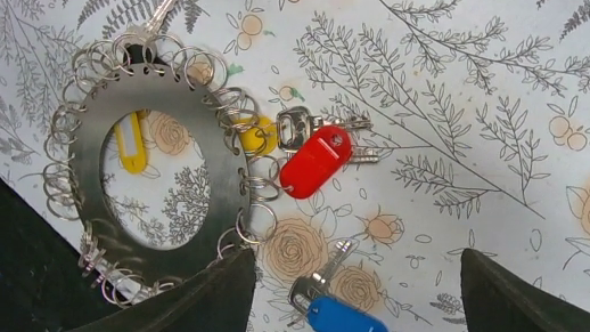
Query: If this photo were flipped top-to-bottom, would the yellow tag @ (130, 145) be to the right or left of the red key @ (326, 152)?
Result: left
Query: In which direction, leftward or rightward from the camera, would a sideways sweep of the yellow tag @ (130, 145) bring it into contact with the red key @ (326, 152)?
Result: rightward
